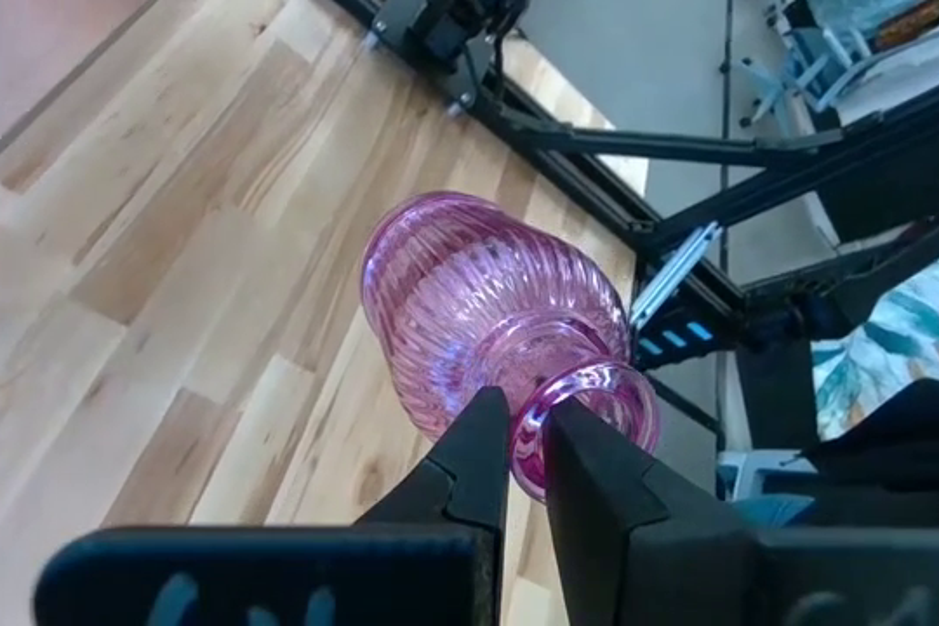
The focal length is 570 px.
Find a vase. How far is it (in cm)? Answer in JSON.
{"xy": [492, 305], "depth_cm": 12.3}
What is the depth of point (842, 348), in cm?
221.4
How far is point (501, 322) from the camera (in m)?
0.120
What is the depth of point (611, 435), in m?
0.083
